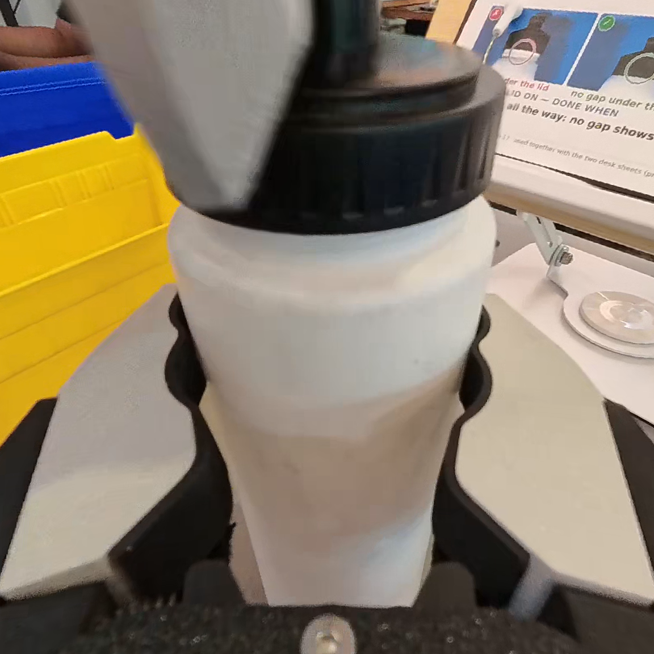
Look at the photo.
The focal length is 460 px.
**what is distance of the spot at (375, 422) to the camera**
I'd estimate 9.5 cm.

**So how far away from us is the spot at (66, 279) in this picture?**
24.8 cm, roughly.

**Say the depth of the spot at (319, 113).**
Somewhere near 6.3 cm.

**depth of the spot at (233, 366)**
Its depth is about 9.3 cm.

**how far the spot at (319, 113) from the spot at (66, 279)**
About 23.1 cm apart.

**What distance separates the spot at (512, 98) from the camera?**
26.0 cm or so.

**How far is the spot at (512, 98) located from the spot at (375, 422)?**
Straight line: 24.2 cm.

